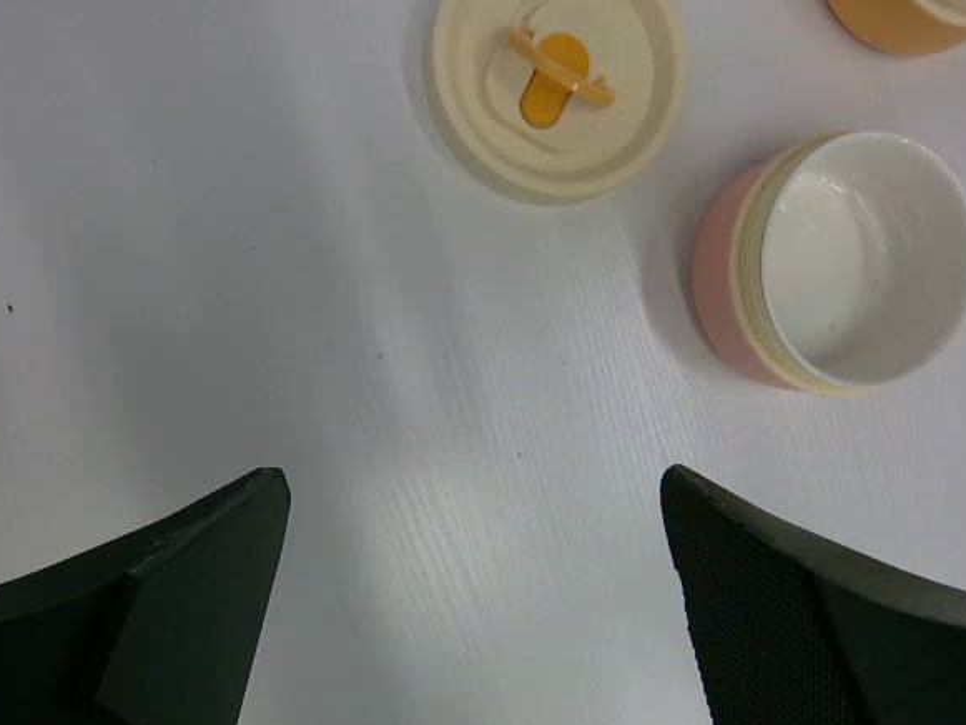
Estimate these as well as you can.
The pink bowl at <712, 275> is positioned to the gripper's right.
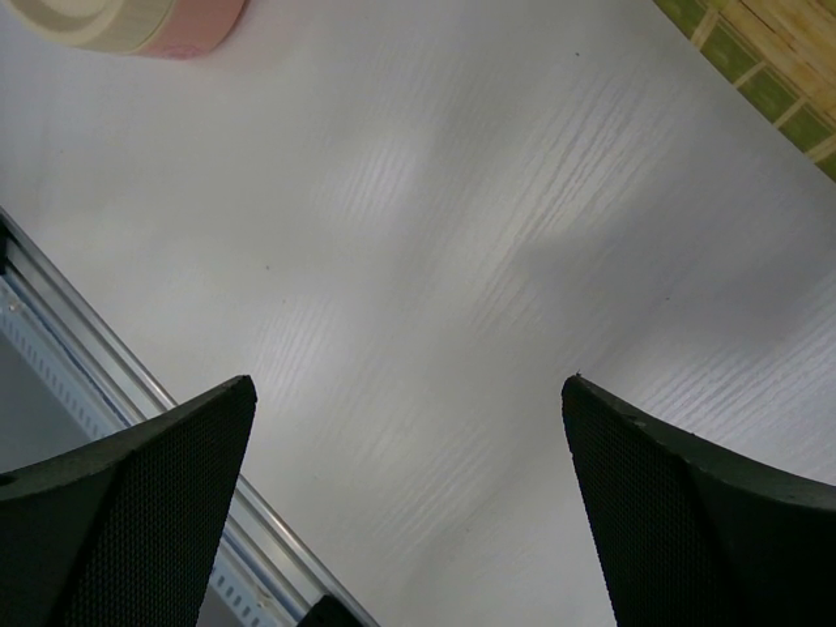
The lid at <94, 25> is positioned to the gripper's left.
